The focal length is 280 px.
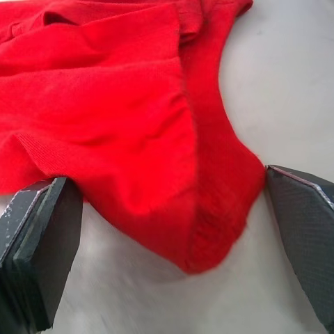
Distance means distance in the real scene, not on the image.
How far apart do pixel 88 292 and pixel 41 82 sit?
95 mm

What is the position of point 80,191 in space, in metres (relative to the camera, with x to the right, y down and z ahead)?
(-0.028, 0.008, 0.086)

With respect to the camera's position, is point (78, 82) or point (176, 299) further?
point (78, 82)

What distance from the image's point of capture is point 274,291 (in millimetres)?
87

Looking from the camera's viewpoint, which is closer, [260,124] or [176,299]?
[176,299]

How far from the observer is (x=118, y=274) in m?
0.09

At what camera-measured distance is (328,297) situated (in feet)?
0.23

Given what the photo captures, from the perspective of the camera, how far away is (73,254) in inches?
3.00

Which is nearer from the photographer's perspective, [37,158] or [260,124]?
[37,158]

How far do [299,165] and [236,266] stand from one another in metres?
0.05

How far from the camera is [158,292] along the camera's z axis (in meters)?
0.09

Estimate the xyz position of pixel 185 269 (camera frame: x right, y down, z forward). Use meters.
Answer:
(0.006, 0.033, 0.090)

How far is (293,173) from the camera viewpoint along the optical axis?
8.8 centimetres

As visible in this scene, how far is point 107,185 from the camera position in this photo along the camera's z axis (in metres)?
0.08

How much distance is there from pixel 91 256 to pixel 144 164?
0.04m

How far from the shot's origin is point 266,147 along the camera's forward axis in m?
0.11

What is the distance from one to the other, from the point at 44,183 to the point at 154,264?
0.04m

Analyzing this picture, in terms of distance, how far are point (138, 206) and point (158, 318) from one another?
0.04 metres

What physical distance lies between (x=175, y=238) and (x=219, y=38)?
0.11 meters

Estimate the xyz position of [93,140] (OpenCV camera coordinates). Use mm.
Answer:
(-28, -10, 102)

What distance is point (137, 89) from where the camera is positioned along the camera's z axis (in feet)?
0.38
